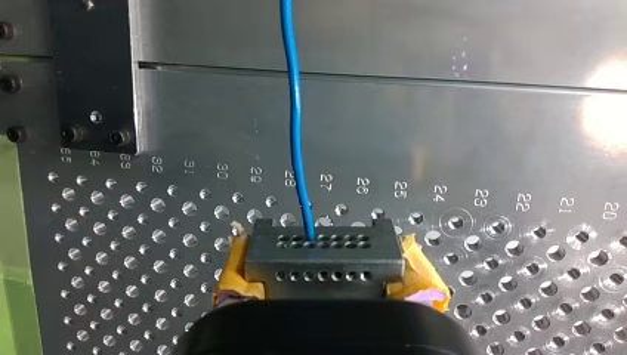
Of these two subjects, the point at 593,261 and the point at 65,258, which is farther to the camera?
the point at 65,258

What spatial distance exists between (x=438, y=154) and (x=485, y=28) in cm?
6.2

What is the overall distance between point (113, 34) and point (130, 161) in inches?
2.76

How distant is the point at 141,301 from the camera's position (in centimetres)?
28.6

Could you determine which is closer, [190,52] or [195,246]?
[190,52]

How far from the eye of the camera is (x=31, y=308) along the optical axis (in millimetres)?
307

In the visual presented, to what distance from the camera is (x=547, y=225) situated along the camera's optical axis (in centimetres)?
22.3

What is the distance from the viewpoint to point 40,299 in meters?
0.303

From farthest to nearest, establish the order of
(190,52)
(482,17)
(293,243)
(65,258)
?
1. (65,258)
2. (190,52)
3. (482,17)
4. (293,243)

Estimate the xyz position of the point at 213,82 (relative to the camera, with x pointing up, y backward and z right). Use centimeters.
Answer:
(5.8, -23.9, -5.4)

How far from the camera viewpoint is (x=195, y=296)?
27.7 centimetres

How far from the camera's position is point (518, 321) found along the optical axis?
0.785ft

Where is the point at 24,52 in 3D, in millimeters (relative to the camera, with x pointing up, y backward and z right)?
(79, -257, -168)

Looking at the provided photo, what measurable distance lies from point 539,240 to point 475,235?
0.030 meters

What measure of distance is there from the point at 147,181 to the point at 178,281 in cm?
6.6

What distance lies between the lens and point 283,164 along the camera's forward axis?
0.797ft

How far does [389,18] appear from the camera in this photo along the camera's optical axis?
21.3cm

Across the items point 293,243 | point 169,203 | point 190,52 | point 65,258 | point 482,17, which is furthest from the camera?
point 65,258

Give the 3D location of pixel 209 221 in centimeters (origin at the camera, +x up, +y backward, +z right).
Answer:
(-1.8, -26.1, -6.2)

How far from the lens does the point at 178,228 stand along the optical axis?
26.7 centimetres

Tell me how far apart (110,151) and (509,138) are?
8.46 inches

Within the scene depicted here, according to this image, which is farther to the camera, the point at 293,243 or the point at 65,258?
the point at 65,258

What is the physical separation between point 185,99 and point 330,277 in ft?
0.549
